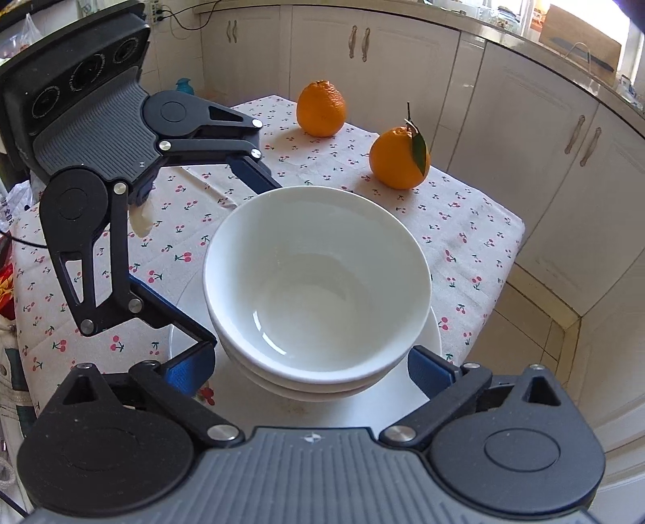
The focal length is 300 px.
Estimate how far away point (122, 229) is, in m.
0.131
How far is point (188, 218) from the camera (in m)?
0.319
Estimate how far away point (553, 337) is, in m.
0.855
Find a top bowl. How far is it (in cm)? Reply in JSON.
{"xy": [317, 282], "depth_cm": 16.1}
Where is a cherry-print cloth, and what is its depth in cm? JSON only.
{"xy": [469, 239], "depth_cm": 33.1}
